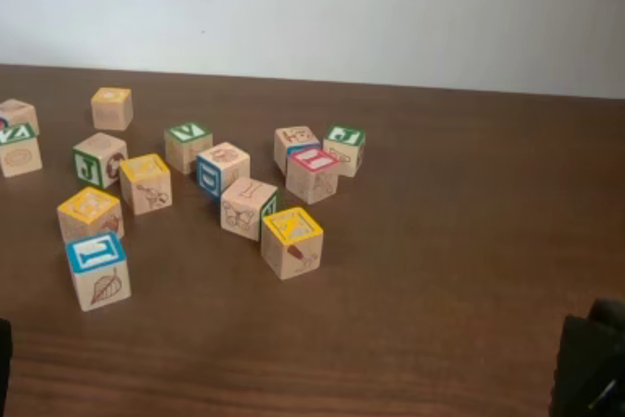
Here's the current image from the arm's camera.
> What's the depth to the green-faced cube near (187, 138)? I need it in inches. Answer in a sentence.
From where the picture was taken, the green-faced cube near (187, 138) is about 17.1 inches away.
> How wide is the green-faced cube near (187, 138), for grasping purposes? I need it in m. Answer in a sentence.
Width-wise, the green-faced cube near (187, 138) comes in at 0.036 meters.
